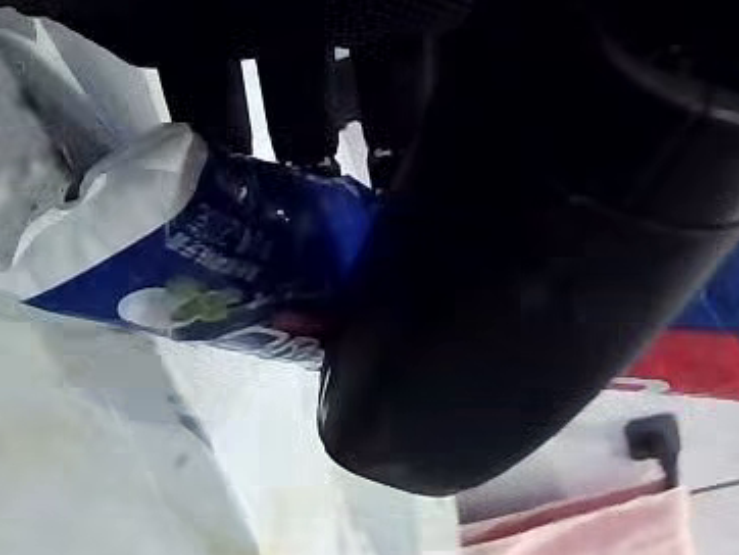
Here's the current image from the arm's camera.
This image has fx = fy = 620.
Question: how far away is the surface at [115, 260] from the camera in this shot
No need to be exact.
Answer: 9 centimeters or so.

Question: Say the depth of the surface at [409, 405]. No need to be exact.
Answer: Roughly 7 centimeters.

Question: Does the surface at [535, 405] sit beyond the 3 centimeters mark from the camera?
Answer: yes

